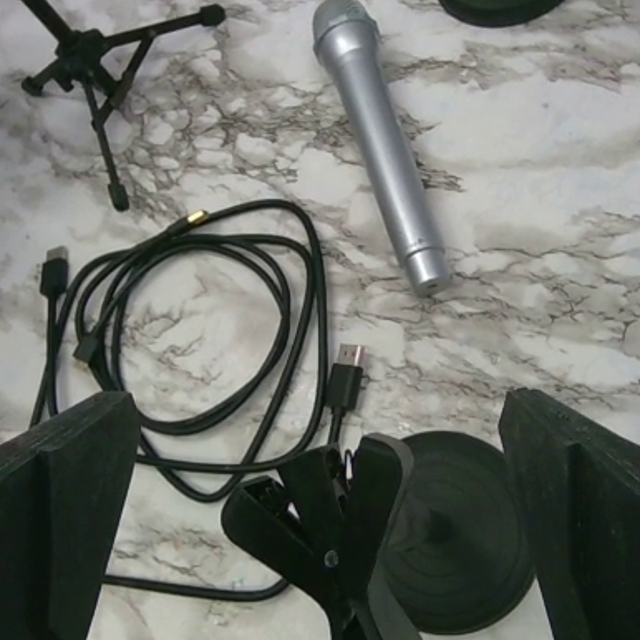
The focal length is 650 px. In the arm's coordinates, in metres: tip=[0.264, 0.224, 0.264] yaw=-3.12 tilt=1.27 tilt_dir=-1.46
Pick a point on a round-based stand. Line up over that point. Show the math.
Round-based stand: pixel (456, 562)
Spot straight below the gripper: (454, 512)
Error right in the picture ~ -0.002 m
Error up in the picture ~ -0.026 m
Picture right, in the arm's axes = (cos(yaw), sin(yaw)) = (cos(-3.12), sin(-3.12)) = (-1.000, -0.022)
Picture up, in the arm's axes = (-sin(yaw), cos(yaw)) = (0.022, -1.000)
Move = error right * picture right + error up * picture up = -0.002 * (-1.000, -0.022) + (-0.026) * (0.022, -1.000) = (0.001, 0.026) m
Target = tip + move = (0.264, 0.224) + (0.001, 0.026) = (0.265, 0.250) m
Length of the move = sqrt(0.001**2 + 0.026**2) = 0.026 m
Lined up to begin with (within 0.02 m)? 0.026 >= 0.02, so no
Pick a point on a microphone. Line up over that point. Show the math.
Microphone: pixel (345, 29)
Spot straight below the gripper: (454, 512)
Error right in the picture ~ -0.046 m
Error up in the picture ~ 0.323 m
Picture right, in the arm's axes = (cos(yaw), sin(yaw)) = (cos(-3.12), sin(-3.12)) = (-1.000, -0.022)
Picture up, in the arm's axes = (-sin(yaw), cos(yaw)) = (0.022, -1.000)
Move = error right * picture right + error up * picture up = -0.046 * (-1.000, -0.022) + 0.323 * (0.022, -1.000) = (0.053, -0.322) m
Target = tip + move = (0.264, 0.224) + (0.053, -0.322) = (0.317, -0.098) m
Length of the move = sqrt(0.053**2 + (-0.322)**2) = 0.326 m
Lined up to begin with (within 0.02 m)? 0.326 >= 0.02, so no
